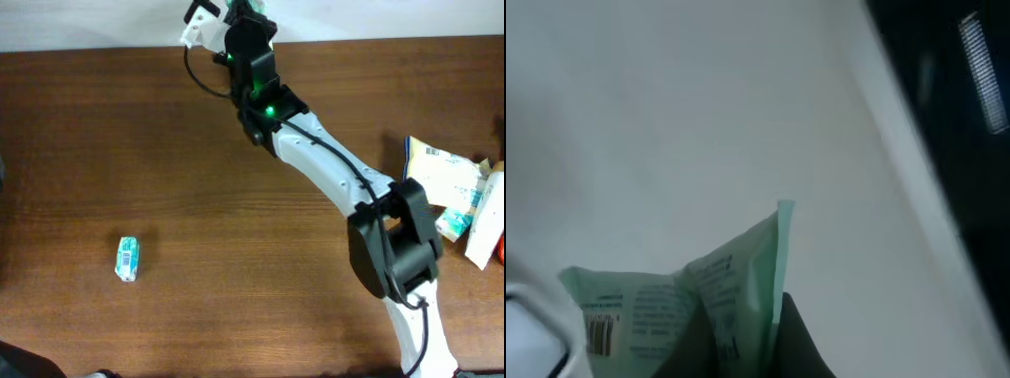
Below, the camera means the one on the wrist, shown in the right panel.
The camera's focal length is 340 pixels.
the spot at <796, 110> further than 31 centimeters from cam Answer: No
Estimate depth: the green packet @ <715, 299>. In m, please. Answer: Approx. 0.083 meters
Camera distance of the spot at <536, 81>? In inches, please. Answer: Approx. 9.1 inches
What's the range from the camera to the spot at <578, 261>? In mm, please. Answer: Approx. 284 millimeters
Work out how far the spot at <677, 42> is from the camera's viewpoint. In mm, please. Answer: Approx. 218 millimeters
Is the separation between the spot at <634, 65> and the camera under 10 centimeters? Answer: No
